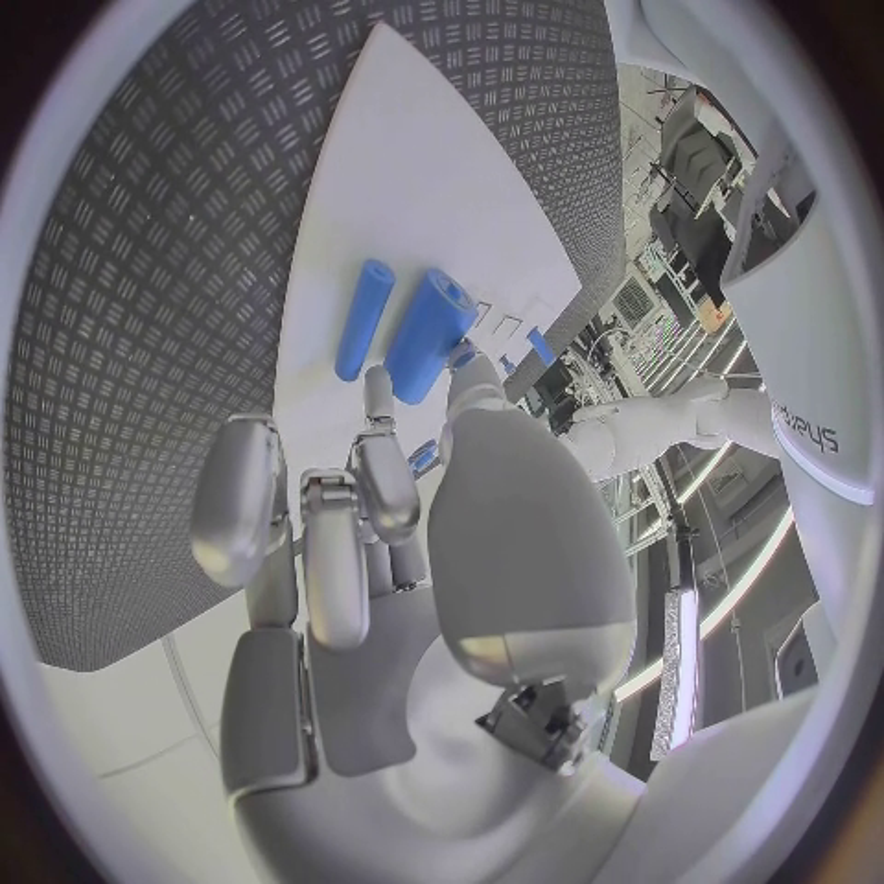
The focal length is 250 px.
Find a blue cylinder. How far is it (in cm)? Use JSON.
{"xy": [376, 280], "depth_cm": 10.2}
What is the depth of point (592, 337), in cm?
66.6
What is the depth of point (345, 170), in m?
0.068
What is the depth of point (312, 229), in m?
0.078
